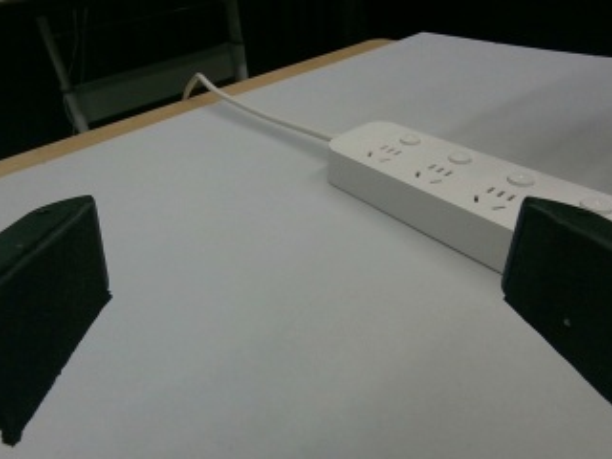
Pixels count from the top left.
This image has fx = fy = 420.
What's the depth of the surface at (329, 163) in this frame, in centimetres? The camera is 32.8 centimetres from the surface at (329, 163).
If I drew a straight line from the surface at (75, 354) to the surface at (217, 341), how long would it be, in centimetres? ~7.7 centimetres
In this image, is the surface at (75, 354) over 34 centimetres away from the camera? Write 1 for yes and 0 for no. 0
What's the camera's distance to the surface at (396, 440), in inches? Around 6.8 inches.
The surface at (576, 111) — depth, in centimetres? 42.2 centimetres or so.
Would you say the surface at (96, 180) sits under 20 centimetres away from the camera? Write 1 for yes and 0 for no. 0
